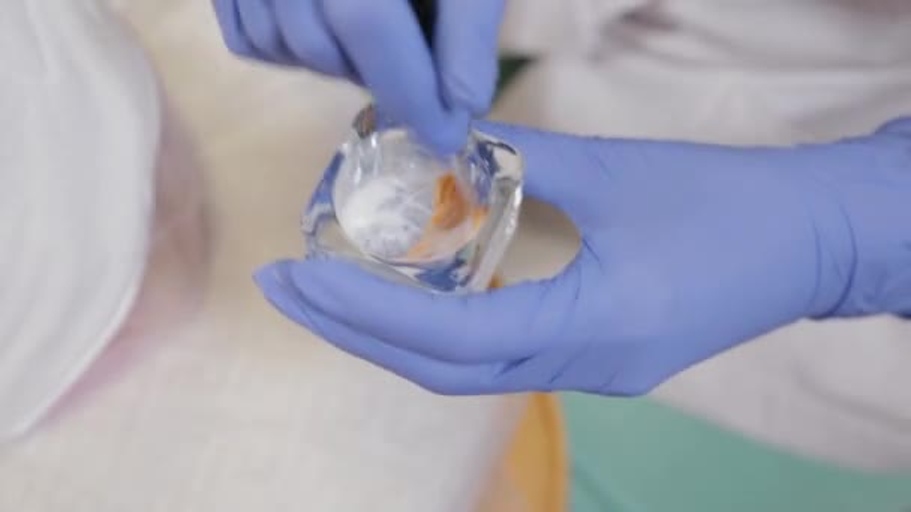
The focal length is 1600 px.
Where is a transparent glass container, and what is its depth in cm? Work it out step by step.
Pixel: (417, 207)
Endpoints: (312, 198), (517, 217)
Apparent span = √((517 − 312)² + (217 − 198)²) = 206 px
Actual span ≈ 5.7 cm
Depth = focal length × actual span / apparent span = 1600 × 5.7 / 206 = 44.3 cm
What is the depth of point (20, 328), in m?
0.462
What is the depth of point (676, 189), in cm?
47.5
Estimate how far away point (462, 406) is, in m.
0.520
